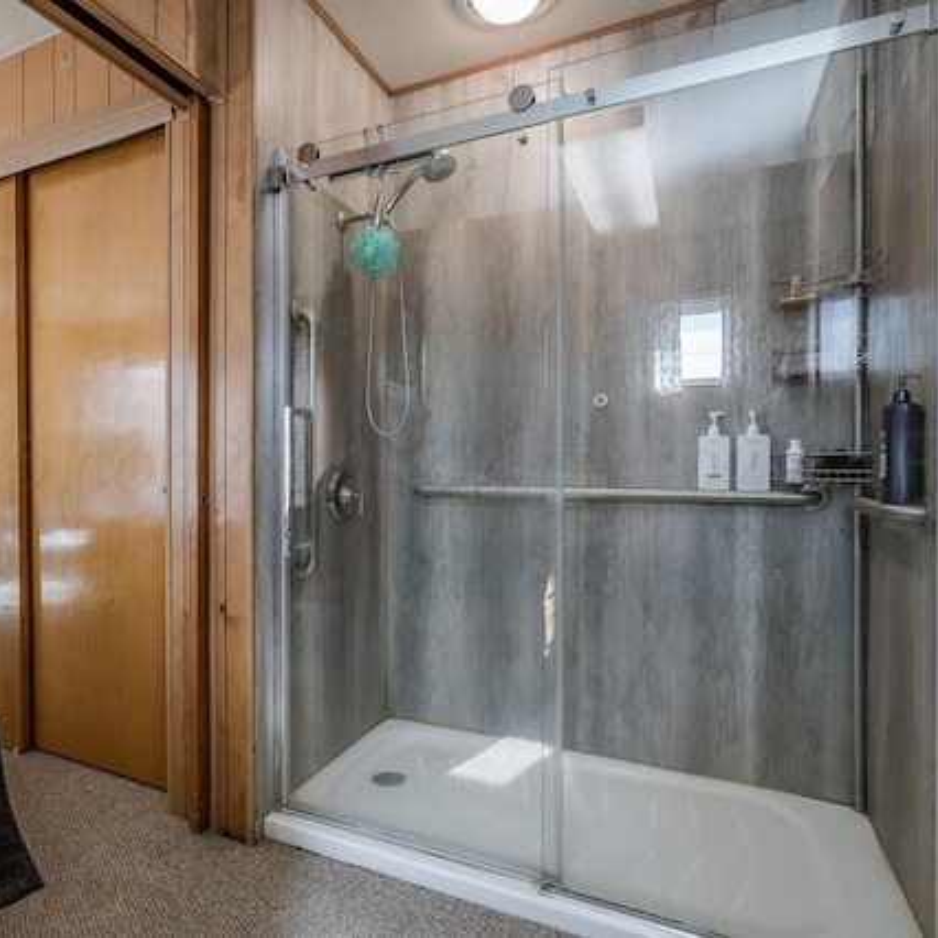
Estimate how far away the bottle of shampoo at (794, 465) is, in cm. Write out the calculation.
Endpoints: (795, 437), (794, 486)
Physical span ≈ 14.2 cm
Apparent span = √((795 - 794)² + (486 - 437)²) = 49 px
Focal length ≈ 620 px
Depth = focal length × physical span / apparent span = 620 × 14.2 / 49 = 179.7 cm
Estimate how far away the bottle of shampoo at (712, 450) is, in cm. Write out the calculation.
Endpoints: (714, 410), (714, 491)
Physical span ≈ 24.6 cm
Apparent span = 491 - 410 = 81 px
Depth = focal length × physical span / apparent span = 620 × 24.6 / 81 = 188.3 cm
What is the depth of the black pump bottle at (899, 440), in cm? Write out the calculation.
Endpoints: (904, 374), (900, 505)
Physical span ≈ 28.6 cm
Apparent span = √((904 - 900)² + (505 - 374)²) = 131 px
Depth = focal length × physical span / apparent span = 620 × 28.6 / 131 = 135.4 cm
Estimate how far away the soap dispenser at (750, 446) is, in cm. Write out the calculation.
Endpoints: (753, 410), (752, 492)
Physical span ≈ 24.5 cm
Apparent span = √((753 - 752)² + (492 - 410)²) = 82 px
Depth = focal length × physical span / apparent span = 620 × 24.5 / 82 = 185.2 cm
